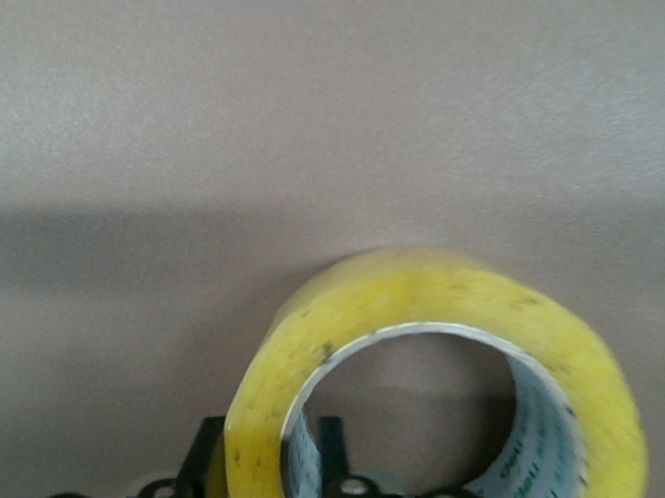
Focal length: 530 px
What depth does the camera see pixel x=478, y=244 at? 17.9 cm.
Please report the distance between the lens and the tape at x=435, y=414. 18.4 cm.
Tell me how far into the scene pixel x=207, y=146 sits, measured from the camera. 18.0 cm.
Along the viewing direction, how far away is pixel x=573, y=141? 17.5 cm.
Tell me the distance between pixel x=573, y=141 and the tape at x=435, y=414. 10.1 cm.
